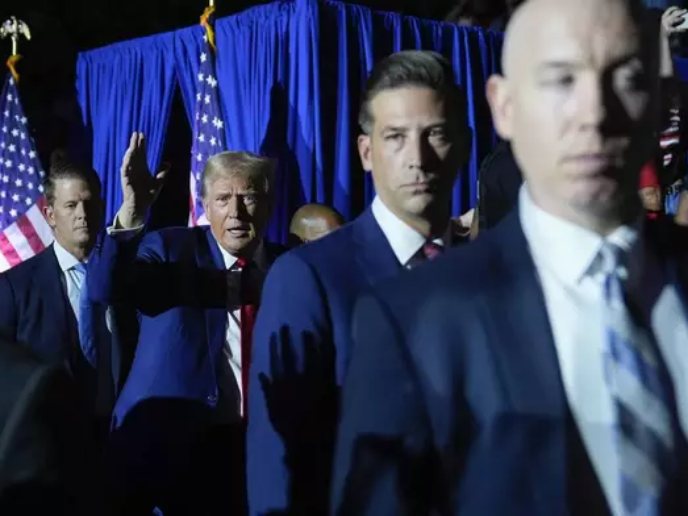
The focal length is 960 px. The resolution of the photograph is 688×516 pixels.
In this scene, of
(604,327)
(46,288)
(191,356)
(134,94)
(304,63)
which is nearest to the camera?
(604,327)

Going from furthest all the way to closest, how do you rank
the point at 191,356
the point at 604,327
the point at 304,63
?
the point at 304,63 → the point at 191,356 → the point at 604,327

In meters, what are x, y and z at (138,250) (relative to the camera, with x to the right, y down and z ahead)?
(-0.65, -0.02, 3.03)

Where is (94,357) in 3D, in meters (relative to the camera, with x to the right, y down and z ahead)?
(-0.95, 0.38, 3.61)

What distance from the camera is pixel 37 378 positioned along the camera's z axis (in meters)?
1.24

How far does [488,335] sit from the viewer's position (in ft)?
3.92

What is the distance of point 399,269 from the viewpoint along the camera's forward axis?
1.76m

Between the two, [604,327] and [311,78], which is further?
[311,78]

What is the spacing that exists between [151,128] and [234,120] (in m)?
1.29

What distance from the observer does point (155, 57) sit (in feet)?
26.6

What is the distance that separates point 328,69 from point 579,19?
5.77 meters

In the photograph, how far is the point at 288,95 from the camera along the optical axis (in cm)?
693

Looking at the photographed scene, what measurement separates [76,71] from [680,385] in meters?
8.57

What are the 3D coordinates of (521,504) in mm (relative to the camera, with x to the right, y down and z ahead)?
(210, 292, 1139)

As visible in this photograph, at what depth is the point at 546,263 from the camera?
1236 mm

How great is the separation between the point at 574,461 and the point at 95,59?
8355 mm

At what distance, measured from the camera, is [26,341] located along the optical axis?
3.40 metres

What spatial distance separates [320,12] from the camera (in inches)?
265

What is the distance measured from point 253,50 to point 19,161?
188 cm

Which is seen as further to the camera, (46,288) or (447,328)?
(46,288)

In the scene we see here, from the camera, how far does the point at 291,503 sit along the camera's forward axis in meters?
1.76

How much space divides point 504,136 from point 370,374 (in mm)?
371

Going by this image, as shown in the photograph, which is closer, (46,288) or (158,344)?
(158,344)
